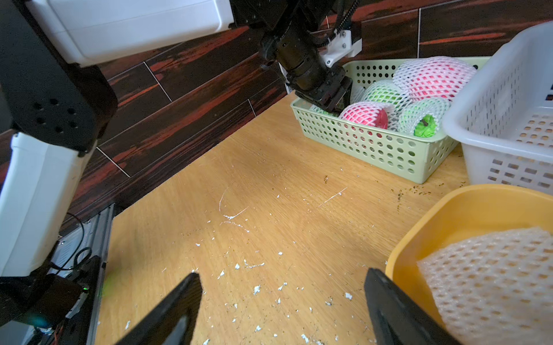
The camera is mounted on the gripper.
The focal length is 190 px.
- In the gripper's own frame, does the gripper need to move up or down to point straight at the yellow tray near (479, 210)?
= down
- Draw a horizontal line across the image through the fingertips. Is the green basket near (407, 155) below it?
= no
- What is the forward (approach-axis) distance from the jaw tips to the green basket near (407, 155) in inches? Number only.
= 7.3
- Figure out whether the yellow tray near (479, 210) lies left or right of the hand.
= right
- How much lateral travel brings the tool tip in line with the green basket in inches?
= 6.8 to the right
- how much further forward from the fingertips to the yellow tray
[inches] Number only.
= 3.7
